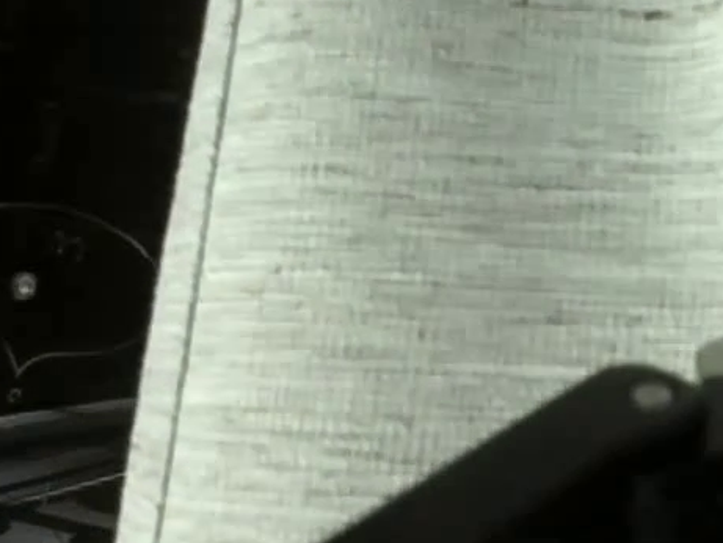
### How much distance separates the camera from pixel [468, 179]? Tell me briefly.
18.4 cm, roughly.

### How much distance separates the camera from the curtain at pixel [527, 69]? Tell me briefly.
18.3 cm, roughly.

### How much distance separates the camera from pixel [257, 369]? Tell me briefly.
18.9 cm, roughly.

